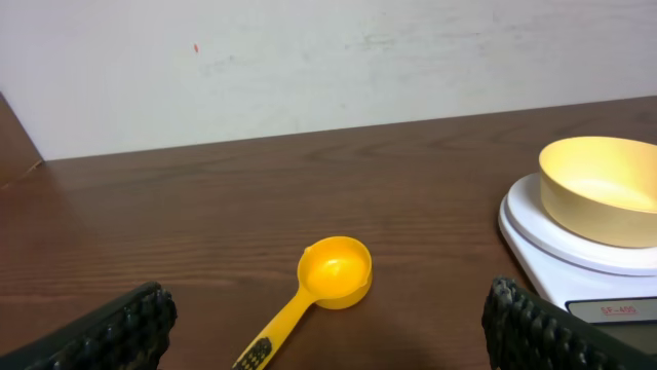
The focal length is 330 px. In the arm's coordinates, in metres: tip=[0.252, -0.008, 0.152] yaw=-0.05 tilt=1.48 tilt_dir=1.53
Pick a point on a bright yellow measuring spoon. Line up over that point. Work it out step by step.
Bright yellow measuring spoon: pixel (334, 270)
Going straight down, the gripper lands: below the image
Gap right in the image: about -0.010 m
Gap up in the image: about 0.159 m
Image right, in the arm's axes = (cos(yaw), sin(yaw)) = (cos(-0.05), sin(-0.05)) = (0.999, -0.050)
Image up, in the arm's axes = (-sin(yaw), cos(yaw)) = (0.050, 0.999)
Move = gap right * image right + gap up * image up = -0.010 * (0.999, -0.050) + 0.159 * (0.050, 0.999) = (-0.002, 0.159) m
Target = tip + move = (0.252, -0.008) + (-0.002, 0.159) = (0.250, 0.151) m
Distance to move = sqrt((-0.002)^2 + 0.159^2) = 0.159 m
Already lined up (within 0.02 m)? 0.159 >= 0.02, so no
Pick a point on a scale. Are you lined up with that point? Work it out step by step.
Scale: pixel (591, 276)
Going straight down, the gripper lands: below the image
Gap right in the image: about 0.188 m
Gap up in the image: about 0.116 m
Image right, in the arm's axes = (cos(yaw), sin(yaw)) = (cos(-0.05), sin(-0.05)) = (0.999, -0.050)
Image up, in the arm's axes = (-sin(yaw), cos(yaw)) = (0.050, 0.999)
Move = gap right * image right + gap up * image up = 0.188 * (0.999, -0.050) + 0.116 * (0.050, 0.999) = (0.194, 0.106) m
Target = tip + move = (0.252, -0.008) + (0.194, 0.106) = (0.446, 0.098) m
Distance to move = sqrt(0.194^2 + 0.106^2) = 0.221 m
Lined up (within 0.02 m)? 0.221 >= 0.02, so no
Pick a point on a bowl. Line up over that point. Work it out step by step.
Bowl: pixel (598, 170)
Going straight down, the gripper lands: below the image
Gap right in the image: about 0.244 m
Gap up in the image: about 0.208 m
Image right, in the arm's axes = (cos(yaw), sin(yaw)) = (cos(-0.05), sin(-0.05)) = (0.999, -0.050)
Image up, in the arm's axes = (-sin(yaw), cos(yaw)) = (0.050, 0.999)
Move = gap right * image right + gap up * image up = 0.244 * (0.999, -0.050) + 0.208 * (0.050, 0.999) = (0.254, 0.196) m
Target = tip + move = (0.252, -0.008) + (0.254, 0.196) = (0.506, 0.188) m
Distance to move = sqrt(0.254^2 + 0.196^2) = 0.321 m
Already lined up (within 0.02 m)? 0.321 >= 0.02, so no
